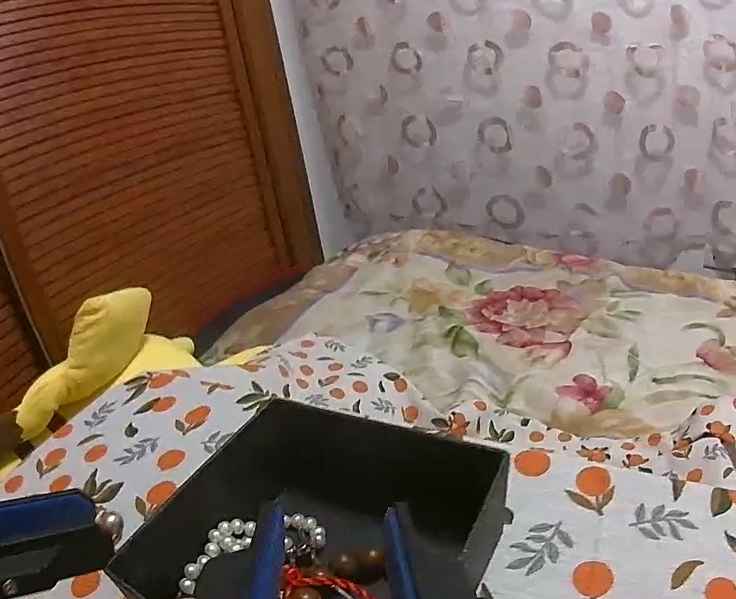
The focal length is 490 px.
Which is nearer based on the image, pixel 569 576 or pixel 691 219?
pixel 569 576

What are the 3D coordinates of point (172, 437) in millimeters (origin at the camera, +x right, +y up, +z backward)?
(-143, -98, -329)

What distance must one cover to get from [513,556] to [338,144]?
217.3 cm

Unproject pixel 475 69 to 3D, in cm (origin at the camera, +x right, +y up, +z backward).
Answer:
(43.2, 93.4, -178.1)

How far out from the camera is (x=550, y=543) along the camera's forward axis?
8.04 inches

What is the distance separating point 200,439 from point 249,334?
0.68 m

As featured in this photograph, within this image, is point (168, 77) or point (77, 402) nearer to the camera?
point (77, 402)

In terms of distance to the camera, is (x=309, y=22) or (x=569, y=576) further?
(x=309, y=22)

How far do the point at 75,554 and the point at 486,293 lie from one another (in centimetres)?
109.4

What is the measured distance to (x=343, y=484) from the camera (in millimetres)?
240

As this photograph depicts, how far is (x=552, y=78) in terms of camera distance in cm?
166.0

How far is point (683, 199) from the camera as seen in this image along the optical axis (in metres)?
1.59

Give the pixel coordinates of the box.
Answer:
(487, 488)

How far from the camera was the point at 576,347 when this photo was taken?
0.87m

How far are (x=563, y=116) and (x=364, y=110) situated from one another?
0.84 m

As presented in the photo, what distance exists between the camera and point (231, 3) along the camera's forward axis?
106.5 cm

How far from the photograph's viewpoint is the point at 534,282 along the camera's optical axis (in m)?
1.15

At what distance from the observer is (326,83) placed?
2.08 meters
